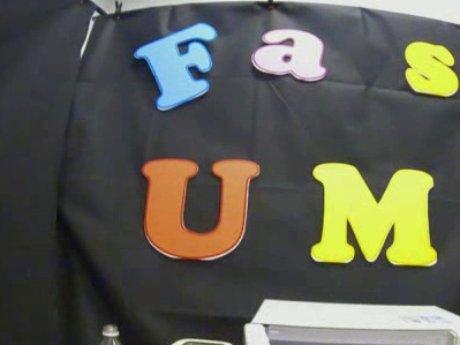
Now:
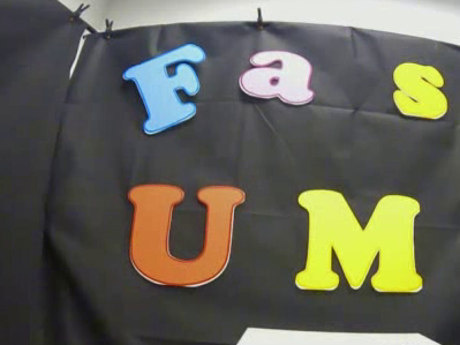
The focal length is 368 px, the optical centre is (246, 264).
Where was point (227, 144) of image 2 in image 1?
[241, 119]
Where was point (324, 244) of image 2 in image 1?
[339, 216]
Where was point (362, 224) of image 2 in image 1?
[377, 197]
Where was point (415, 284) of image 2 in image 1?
[430, 257]
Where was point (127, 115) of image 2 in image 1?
[139, 93]
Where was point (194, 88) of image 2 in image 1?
[206, 65]
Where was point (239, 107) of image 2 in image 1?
[252, 84]
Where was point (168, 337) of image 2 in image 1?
[183, 311]
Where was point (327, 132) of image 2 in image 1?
[341, 107]
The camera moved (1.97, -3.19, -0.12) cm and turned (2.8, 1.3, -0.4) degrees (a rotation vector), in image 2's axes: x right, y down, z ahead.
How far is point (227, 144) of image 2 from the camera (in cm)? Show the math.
Same point in image 1: (241, 119)
Lens distortion: too large to triangulate
Depth ≈ 102.9 cm
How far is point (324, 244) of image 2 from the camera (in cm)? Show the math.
Same point in image 1: (339, 216)
Lens distortion: too large to triangulate
Depth ≈ 98.5 cm
